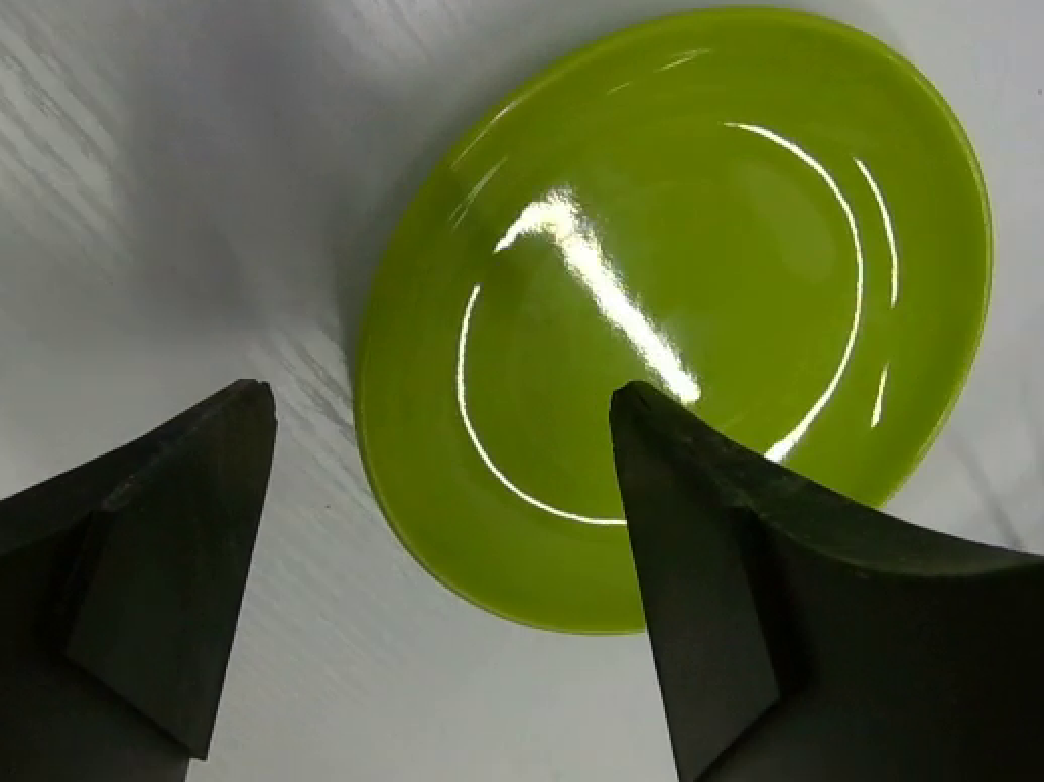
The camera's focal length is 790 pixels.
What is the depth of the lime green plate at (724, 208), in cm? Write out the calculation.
Real size ~ 14.6 cm
Edges: (368, 466), (971, 150)
Size in the image = sqrt((971 - 368)**2 + (466 - 150)**2) = 681 px
Depth = focal length * real size / size in the image = 790 * 14.6 / 681 = 16.9 cm
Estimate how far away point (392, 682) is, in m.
0.205
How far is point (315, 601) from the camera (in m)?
0.190
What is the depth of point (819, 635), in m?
0.063
